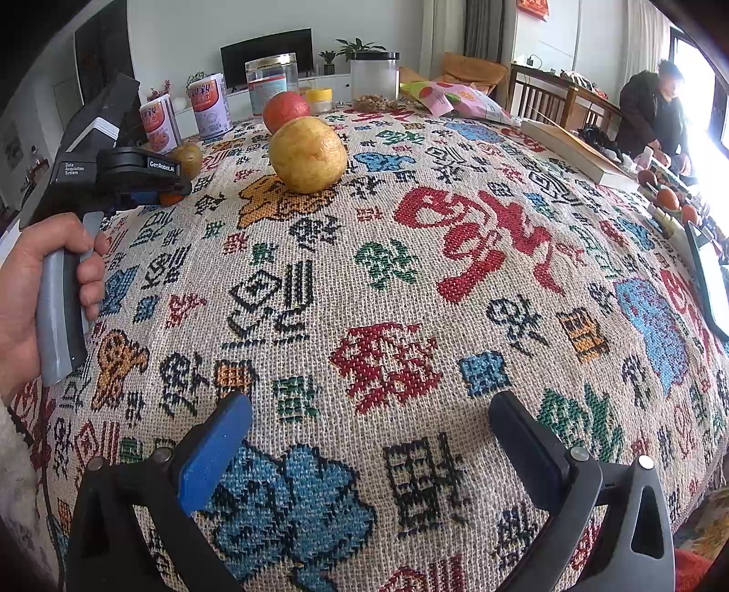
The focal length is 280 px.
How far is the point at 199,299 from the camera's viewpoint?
0.474ft

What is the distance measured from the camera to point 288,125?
16.2cm

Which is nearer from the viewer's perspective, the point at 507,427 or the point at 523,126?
the point at 507,427

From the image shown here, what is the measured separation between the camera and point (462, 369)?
118 millimetres

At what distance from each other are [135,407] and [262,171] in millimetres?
239

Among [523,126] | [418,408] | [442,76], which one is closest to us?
[418,408]

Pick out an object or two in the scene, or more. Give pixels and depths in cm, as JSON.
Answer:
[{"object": "wooden board", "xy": [574, 150], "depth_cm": 28.4}]

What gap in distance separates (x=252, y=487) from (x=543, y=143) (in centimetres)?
54.6

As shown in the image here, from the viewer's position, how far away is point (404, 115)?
0.374 metres

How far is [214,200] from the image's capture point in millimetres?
216

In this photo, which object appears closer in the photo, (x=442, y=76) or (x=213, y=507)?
(x=213, y=507)

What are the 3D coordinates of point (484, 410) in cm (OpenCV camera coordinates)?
(4.9, 4.1, 10.6)

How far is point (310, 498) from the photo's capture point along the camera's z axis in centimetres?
8.6

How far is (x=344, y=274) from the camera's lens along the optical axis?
0.501 feet

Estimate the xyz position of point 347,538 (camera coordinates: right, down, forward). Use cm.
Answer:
(-0.8, 8.1, 7.7)

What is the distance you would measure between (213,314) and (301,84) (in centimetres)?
275.3

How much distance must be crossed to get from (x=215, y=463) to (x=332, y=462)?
0.144 ft

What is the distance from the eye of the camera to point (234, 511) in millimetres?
80
